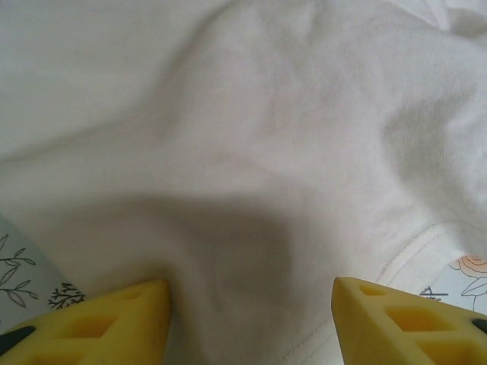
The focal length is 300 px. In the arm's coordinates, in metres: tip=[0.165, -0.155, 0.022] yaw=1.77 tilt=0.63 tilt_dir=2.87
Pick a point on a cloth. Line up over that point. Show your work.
Cloth: pixel (247, 152)
Spot straight below the gripper: (241, 283)
Offset right in the picture ≈ 0.003 m
Offset up in the picture ≈ 0.046 m
Picture right, in the arm's axes = (cos(yaw), sin(yaw)) = (cos(1.77), sin(1.77)) = (-0.198, 0.980)
Picture up, in the arm's axes = (-sin(yaw), cos(yaw)) = (-0.980, -0.198)
Move = offset right · picture right + offset up · picture up = 0.003 · (-0.198, 0.980) + 0.046 · (-0.980, -0.198) = (-0.046, -0.006) m
Goal = tip + move = (0.165, -0.155) + (-0.046, -0.006) = (0.119, -0.161) m
Distance to move = √((-0.046)² + (-0.006)²) = 0.046 m
Lined up to begin with (within 0.02 m)? 0.046 ≥ 0.02, so no
